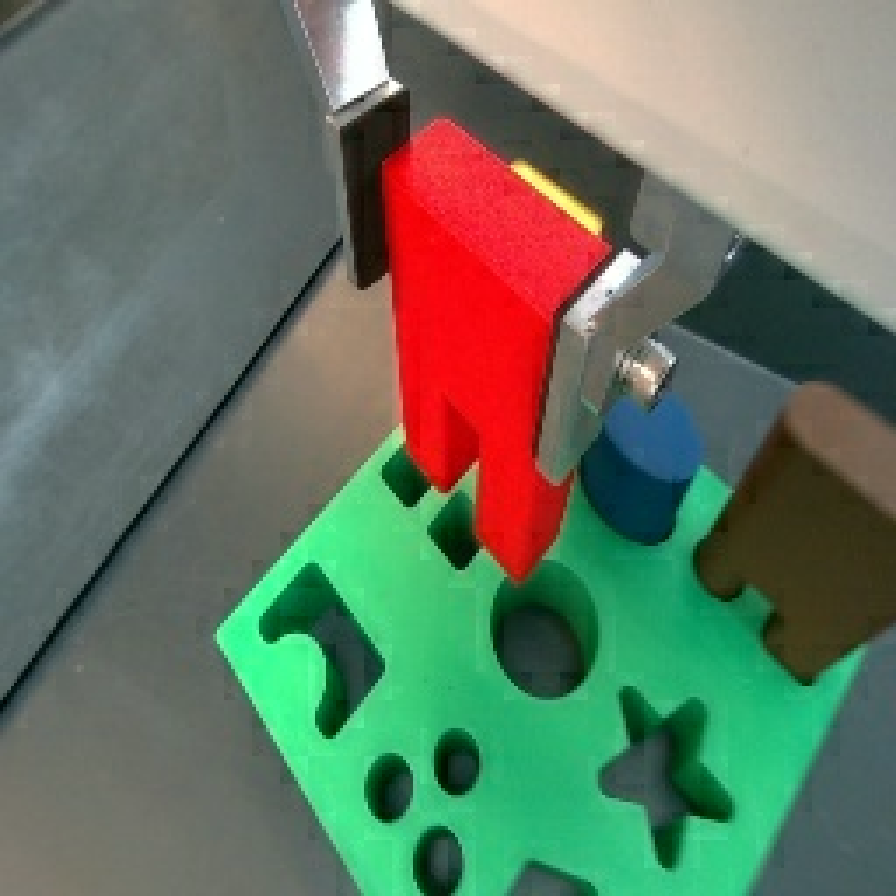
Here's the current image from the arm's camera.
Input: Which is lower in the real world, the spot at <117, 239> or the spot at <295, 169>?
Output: spot at <295, 169>
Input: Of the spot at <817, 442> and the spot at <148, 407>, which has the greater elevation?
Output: spot at <817, 442>
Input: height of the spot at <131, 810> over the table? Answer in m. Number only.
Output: 0.000
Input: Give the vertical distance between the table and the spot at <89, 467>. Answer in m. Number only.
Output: 0.032
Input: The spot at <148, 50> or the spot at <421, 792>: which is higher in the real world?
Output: spot at <148, 50>
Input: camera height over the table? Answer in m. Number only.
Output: 0.315
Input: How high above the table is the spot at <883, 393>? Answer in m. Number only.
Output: 0.017
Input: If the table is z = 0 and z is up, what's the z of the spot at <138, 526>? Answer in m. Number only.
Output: 0.000
